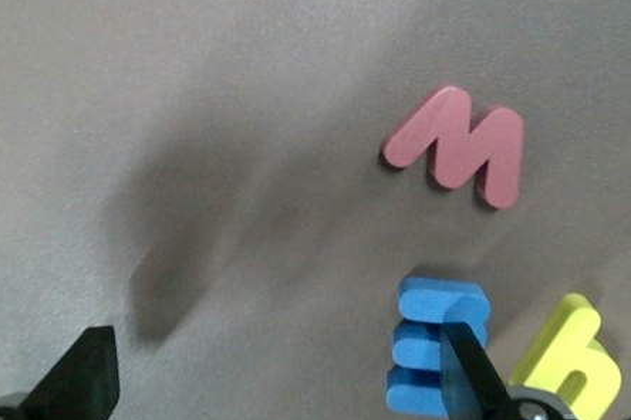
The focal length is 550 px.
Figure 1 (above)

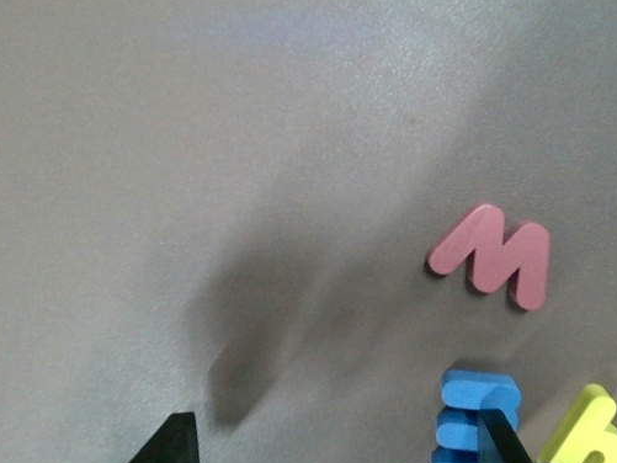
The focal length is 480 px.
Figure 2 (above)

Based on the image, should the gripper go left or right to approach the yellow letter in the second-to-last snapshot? right
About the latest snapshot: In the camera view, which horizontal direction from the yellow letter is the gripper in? left
